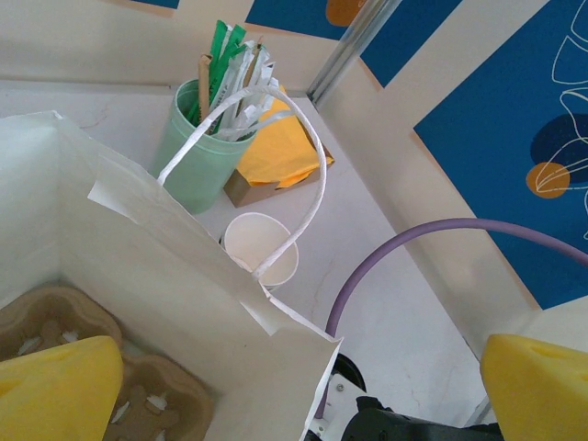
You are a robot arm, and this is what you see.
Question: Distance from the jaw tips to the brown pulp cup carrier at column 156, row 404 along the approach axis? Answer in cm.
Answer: 18.1

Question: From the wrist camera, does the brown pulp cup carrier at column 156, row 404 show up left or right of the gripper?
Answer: left

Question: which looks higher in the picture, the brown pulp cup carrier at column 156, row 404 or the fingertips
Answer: the fingertips

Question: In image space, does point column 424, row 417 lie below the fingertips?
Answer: yes

